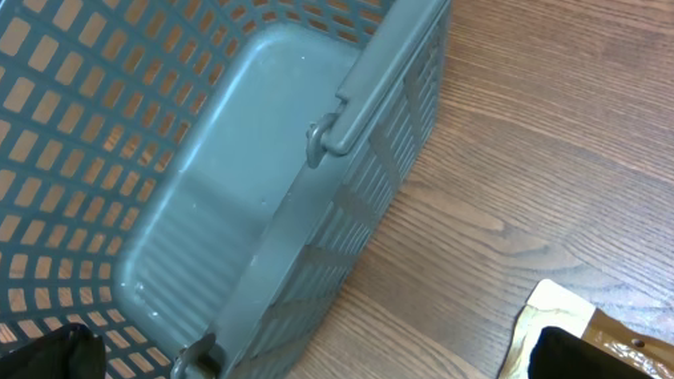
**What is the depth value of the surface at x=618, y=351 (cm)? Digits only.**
34.3

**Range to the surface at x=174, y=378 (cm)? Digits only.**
14.8

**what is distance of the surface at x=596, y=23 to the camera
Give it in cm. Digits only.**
41.6

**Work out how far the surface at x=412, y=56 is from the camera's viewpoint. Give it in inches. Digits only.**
6.1

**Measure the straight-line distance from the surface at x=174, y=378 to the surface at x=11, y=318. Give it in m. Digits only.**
0.291

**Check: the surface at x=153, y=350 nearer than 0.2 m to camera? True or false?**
False.

